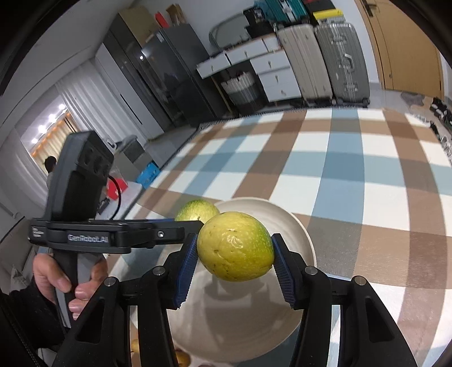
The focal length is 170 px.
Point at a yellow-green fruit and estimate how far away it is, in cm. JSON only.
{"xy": [236, 246], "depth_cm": 9.8}
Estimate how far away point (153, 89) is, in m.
2.050
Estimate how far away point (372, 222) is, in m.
0.150
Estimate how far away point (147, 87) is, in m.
2.054
